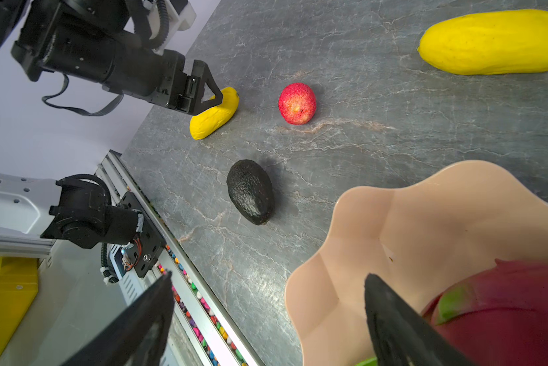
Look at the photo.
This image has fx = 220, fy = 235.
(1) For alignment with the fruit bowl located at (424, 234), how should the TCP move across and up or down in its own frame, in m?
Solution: right by 0.141 m; down by 0.057 m
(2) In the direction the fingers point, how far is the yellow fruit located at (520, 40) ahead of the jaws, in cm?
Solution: approx. 16.4 cm
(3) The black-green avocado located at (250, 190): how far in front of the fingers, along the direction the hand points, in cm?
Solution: approx. 17.6 cm
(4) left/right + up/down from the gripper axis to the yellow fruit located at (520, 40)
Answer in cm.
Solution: right by 23.5 cm; up by 8.8 cm
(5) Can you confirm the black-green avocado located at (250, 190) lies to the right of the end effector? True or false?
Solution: false
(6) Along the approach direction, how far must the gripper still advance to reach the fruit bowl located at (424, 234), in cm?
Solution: approx. 8.6 cm
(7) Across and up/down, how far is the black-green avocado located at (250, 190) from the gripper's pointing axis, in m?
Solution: left by 0.020 m; down by 0.072 m
